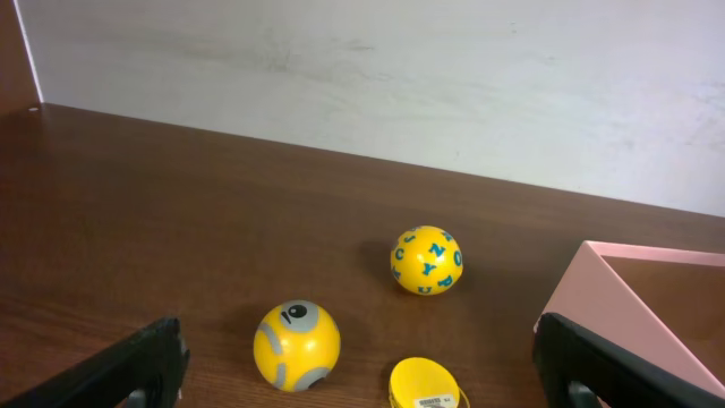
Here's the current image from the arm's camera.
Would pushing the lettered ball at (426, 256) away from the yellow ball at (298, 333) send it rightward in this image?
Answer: Yes.
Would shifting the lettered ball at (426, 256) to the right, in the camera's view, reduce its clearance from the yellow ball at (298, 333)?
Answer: No.
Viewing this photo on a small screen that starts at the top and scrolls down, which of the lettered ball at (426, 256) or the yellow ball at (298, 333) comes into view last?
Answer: The yellow ball.
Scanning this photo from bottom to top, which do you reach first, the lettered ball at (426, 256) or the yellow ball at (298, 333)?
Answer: The yellow ball.
